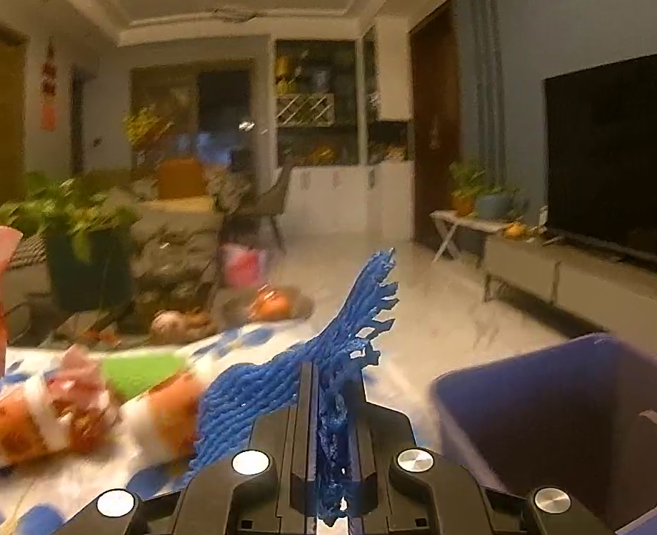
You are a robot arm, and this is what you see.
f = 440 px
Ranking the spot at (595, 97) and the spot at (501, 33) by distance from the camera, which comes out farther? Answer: the spot at (501, 33)
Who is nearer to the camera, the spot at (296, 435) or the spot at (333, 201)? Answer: the spot at (296, 435)
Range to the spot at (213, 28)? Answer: 14.6 ft
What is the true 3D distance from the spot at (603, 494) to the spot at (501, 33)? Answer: 9.8 ft
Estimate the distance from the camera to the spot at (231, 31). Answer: 14.8 ft
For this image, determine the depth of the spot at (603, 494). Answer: 1.2 ft
